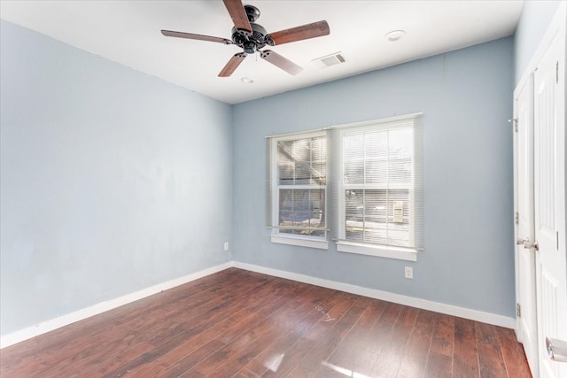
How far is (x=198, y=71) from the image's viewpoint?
320 centimetres

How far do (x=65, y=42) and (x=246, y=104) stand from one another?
233 cm

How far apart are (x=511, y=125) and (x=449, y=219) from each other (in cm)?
102

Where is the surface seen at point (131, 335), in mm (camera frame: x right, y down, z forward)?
(-1359, 1315, 2391)

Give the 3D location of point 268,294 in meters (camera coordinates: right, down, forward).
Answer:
(-0.18, 1.30, 3.30)

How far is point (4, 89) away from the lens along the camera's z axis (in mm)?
2242

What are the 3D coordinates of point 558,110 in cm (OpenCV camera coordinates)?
(119, -34, 115)

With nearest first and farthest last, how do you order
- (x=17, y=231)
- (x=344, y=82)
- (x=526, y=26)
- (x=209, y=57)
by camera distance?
1. (x=526, y=26)
2. (x=17, y=231)
3. (x=209, y=57)
4. (x=344, y=82)

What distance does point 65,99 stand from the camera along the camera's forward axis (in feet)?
8.51

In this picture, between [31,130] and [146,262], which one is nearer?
[31,130]

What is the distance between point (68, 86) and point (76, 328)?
7.65ft

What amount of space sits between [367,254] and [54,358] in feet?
10.0

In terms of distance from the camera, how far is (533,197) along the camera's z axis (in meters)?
1.79

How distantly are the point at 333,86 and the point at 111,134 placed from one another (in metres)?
2.71

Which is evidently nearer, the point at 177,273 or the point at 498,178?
the point at 498,178

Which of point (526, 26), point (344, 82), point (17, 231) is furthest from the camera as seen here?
point (344, 82)

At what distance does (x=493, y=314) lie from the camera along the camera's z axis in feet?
8.29

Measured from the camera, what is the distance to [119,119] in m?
3.03

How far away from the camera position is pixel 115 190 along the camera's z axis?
2990 mm

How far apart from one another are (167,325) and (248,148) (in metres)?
2.69

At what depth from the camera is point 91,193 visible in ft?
9.14

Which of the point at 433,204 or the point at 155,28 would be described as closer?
the point at 155,28

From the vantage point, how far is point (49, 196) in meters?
2.48
